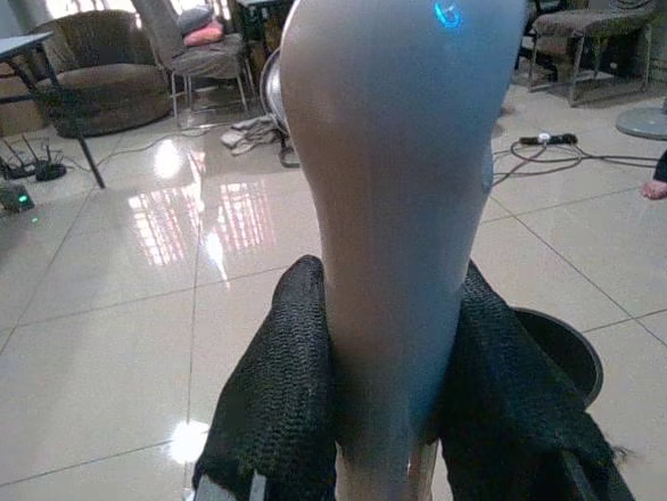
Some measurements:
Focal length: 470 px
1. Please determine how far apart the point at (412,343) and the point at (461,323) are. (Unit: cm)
1.1 cm
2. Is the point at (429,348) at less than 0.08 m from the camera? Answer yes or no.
yes
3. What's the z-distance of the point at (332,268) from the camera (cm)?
6.1 cm
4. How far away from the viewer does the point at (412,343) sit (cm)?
6.1 cm
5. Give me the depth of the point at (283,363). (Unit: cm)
6.0 cm
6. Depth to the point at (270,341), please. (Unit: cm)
6.4 cm
